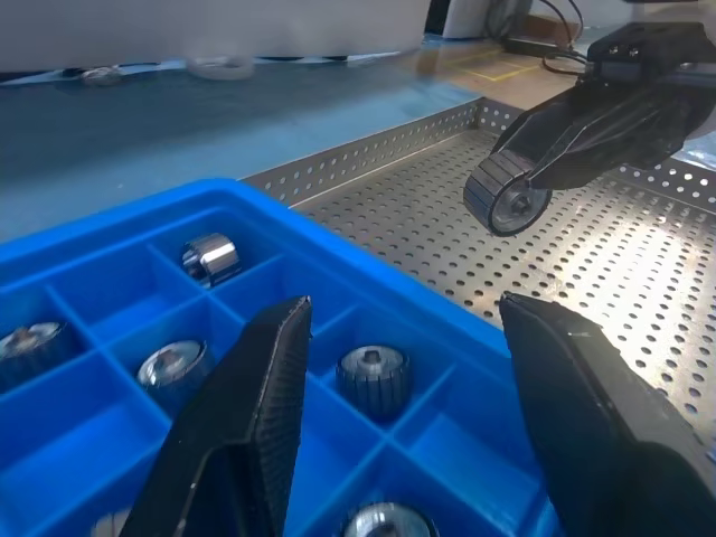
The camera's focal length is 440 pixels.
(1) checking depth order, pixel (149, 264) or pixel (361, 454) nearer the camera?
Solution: Pixel (361, 454)
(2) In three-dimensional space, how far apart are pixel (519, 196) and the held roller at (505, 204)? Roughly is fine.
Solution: Approx. 7 mm
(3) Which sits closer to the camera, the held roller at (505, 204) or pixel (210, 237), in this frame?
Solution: The held roller at (505, 204)
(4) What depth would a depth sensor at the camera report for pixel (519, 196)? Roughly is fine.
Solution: Approx. 183 mm
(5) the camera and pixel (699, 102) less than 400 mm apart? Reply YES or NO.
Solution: YES
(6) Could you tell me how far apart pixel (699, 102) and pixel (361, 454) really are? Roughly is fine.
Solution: Approx. 202 mm
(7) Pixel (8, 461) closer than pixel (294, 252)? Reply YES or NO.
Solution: YES
